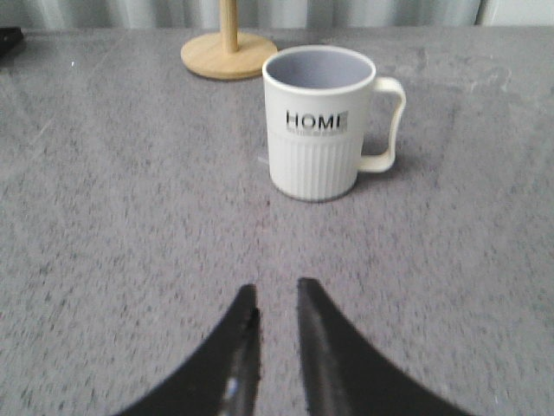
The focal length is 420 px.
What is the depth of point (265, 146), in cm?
39.5
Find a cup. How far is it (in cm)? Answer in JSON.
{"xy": [312, 123], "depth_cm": 28.3}
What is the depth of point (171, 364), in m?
0.228
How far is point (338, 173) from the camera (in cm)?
31.9
